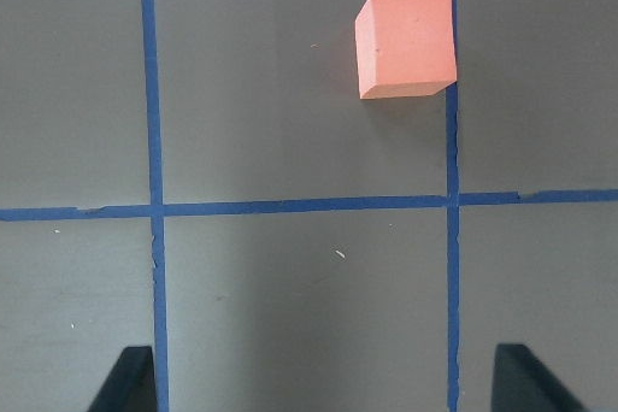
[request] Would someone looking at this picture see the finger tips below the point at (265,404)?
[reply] no
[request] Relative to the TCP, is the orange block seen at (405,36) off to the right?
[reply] yes
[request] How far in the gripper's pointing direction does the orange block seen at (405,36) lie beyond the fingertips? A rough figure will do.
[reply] 27 centimeters
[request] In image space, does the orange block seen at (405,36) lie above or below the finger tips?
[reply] above
